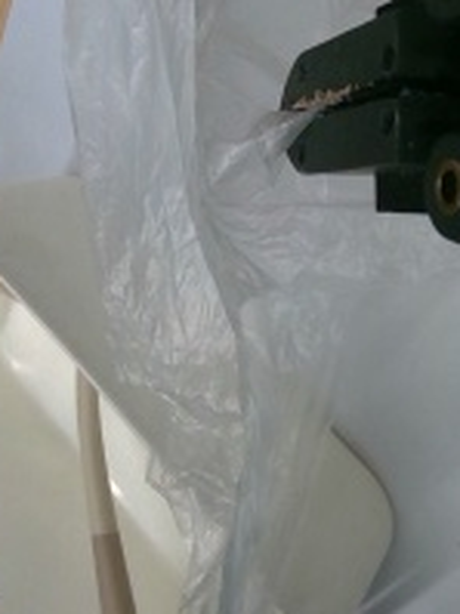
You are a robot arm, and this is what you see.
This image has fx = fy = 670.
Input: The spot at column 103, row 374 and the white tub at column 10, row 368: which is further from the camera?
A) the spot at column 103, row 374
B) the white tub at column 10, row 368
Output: B)
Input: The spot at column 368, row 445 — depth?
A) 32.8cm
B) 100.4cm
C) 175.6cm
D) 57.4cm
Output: A)
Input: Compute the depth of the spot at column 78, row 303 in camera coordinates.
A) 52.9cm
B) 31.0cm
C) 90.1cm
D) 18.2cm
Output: B)
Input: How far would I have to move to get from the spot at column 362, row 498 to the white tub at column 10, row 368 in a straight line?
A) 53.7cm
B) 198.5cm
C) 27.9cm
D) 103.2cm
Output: C)
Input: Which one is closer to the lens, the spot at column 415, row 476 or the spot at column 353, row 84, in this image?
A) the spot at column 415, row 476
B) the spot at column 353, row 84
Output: B)
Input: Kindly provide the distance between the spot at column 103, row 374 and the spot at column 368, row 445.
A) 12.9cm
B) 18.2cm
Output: A)
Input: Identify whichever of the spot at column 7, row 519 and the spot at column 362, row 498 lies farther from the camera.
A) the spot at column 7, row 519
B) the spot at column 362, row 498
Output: A)
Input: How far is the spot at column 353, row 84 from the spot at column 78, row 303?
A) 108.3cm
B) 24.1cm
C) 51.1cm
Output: B)
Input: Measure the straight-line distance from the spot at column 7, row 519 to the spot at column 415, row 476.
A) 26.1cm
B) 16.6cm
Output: A)
